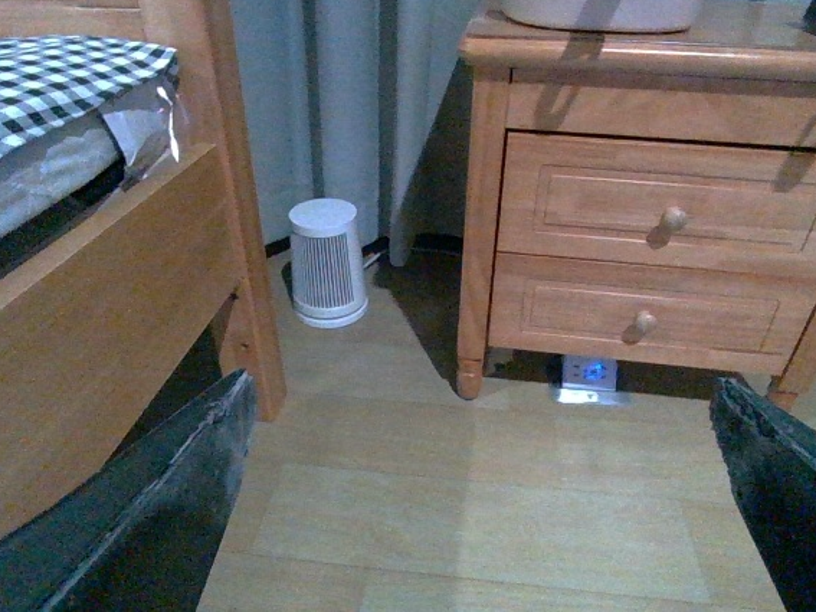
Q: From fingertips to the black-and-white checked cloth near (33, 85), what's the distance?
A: 16.8 inches
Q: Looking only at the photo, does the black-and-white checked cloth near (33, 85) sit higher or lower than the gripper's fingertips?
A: higher
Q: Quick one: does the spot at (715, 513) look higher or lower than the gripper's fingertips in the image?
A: lower
